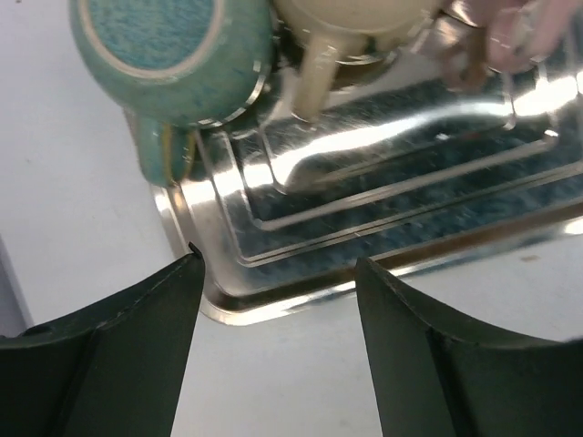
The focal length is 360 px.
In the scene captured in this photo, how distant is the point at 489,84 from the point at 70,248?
0.334 m

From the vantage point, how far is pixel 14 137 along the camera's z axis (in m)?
0.267

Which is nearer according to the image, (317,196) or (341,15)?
(341,15)

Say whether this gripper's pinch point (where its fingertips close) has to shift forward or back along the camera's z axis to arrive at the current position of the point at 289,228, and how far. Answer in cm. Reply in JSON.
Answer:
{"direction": "forward", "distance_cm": 11.7}

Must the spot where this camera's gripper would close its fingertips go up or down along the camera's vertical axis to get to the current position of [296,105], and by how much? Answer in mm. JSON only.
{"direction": "up", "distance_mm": 90}

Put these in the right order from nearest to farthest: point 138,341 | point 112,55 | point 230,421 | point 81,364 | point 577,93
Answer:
1. point 81,364
2. point 138,341
3. point 112,55
4. point 577,93
5. point 230,421

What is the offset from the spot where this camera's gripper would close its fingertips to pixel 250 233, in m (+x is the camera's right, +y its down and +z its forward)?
(-0.025, -0.009, 0.119)

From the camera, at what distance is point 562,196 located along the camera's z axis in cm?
25.3

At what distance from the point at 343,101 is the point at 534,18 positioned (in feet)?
0.375

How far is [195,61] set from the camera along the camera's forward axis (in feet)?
0.557

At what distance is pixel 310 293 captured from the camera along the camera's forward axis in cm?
27.2

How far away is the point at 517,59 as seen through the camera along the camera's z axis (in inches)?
7.99

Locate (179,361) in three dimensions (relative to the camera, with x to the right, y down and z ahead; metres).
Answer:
(-0.038, 0.048, 0.122)

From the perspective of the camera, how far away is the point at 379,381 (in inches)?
4.35

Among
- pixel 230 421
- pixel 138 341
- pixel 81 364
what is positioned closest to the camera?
pixel 81 364

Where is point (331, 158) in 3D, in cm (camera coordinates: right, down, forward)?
(3.0, -4.6, 25.8)

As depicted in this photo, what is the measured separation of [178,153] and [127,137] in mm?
68

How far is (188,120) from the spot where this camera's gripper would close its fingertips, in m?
0.097

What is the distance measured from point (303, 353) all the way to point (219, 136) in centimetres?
18.0

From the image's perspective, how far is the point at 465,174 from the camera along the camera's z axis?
0.255 m

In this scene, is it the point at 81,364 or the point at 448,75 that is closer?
the point at 81,364

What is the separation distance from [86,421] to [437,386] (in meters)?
0.070

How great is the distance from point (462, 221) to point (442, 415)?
21.9 cm

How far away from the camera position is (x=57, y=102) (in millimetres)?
262

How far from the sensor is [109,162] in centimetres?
26.6

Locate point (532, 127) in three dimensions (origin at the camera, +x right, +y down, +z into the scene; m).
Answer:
(0.171, -0.067, 0.248)

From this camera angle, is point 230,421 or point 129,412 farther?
point 230,421
